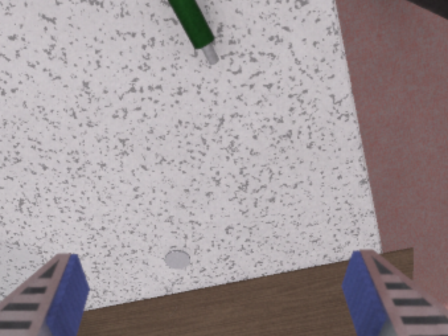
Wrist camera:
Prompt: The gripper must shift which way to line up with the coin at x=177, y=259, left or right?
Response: Pretty sure it's left.

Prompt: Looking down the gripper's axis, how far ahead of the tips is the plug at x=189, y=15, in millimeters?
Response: Something like 104 mm.

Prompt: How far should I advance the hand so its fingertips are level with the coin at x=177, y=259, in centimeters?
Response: It's 10.3 cm.

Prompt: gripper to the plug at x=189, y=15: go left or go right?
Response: The answer is left.

